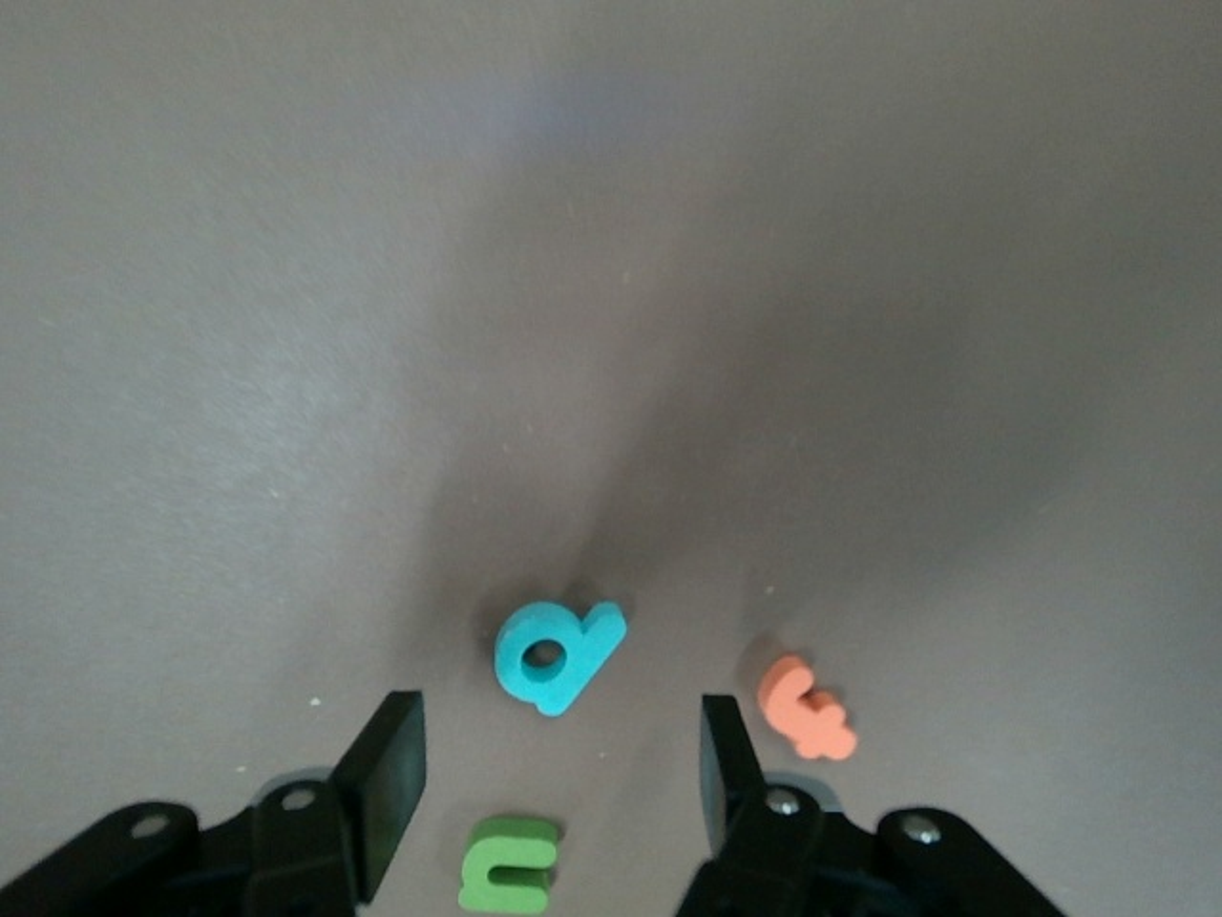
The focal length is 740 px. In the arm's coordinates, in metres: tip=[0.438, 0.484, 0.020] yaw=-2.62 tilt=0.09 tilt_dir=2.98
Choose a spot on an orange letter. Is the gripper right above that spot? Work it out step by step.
Orange letter: pixel (806, 703)
Where the gripper would land: (565, 687)
Error right in the image ≈ 0.064 m
Error up in the image ≈ -0.011 m
Image right, in the arm's axes = (cos(yaw), sin(yaw)) = (cos(-2.62), sin(-2.62)) = (-0.867, -0.498)
Image up, in the arm's axes = (-sin(yaw), cos(yaw)) = (0.498, -0.867)
Move = error right · image right + error up · image up = 0.064 · (-0.867, -0.498) + (-0.011) · (0.498, -0.867) = (-0.061, -0.022) m
Goal = tip + move = (0.438, 0.484) + (-0.061, -0.022) = (0.377, 0.462) m
Length of the move = √((-0.061)² + (-0.022)²) = 0.065 m
Lined up (within 0.02 m)? 0.065 ≥ 0.02, so no
